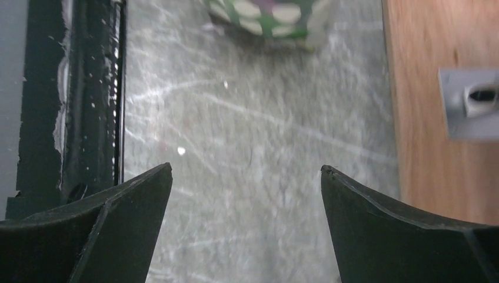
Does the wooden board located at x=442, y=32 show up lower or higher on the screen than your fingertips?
higher
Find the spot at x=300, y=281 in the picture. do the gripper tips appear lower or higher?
higher
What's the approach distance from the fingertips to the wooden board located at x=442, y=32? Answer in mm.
276mm
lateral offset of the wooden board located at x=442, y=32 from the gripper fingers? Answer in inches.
11.0in right
